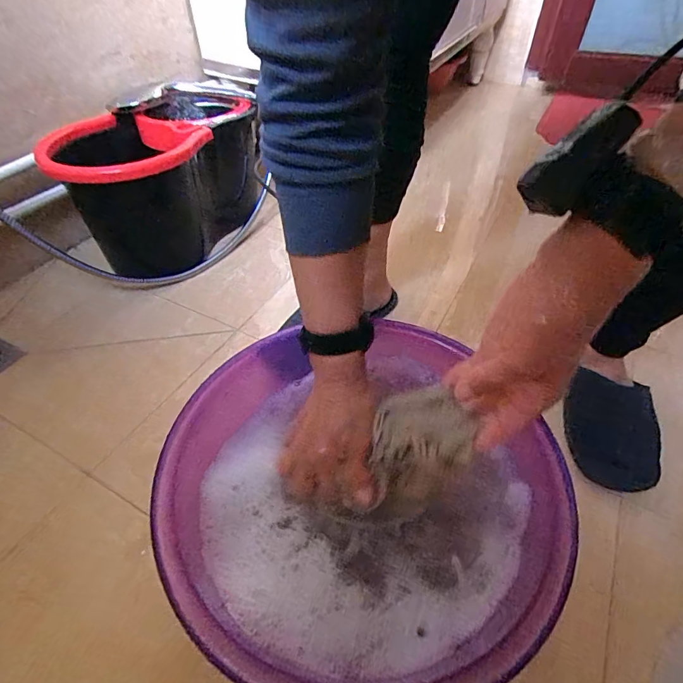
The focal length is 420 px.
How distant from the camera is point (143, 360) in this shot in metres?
0.656

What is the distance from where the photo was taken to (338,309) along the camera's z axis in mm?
368

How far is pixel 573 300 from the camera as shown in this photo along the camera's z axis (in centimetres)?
27.2

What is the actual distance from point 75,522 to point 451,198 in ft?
4.829

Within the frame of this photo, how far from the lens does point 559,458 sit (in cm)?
39.5

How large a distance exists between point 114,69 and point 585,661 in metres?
1.097

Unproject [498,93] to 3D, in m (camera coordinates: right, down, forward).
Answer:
(0.529, -0.835, 1.408)

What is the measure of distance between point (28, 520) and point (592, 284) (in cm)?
61.7

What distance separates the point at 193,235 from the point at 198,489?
52.7cm

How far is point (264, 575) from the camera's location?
14.98 inches

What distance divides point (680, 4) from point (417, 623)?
152.9 centimetres

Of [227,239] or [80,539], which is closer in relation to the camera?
[80,539]

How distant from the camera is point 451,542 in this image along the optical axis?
0.410 metres

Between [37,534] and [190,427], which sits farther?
[37,534]

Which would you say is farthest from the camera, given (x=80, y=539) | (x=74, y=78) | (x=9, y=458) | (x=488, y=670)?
(x=74, y=78)

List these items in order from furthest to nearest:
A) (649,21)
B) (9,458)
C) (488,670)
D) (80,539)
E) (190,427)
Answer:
1. (649,21)
2. (9,458)
3. (80,539)
4. (190,427)
5. (488,670)

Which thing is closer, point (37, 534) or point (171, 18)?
point (37, 534)

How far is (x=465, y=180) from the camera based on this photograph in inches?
59.73

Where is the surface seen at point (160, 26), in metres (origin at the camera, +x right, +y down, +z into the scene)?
(-0.353, -0.614, 0.815)

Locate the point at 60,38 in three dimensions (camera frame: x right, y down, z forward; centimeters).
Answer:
(-46.0, -49.6, 68.4)

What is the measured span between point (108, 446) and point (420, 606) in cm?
42.8

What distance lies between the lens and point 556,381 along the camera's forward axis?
0.285 m

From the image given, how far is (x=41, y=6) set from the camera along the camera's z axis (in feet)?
2.133
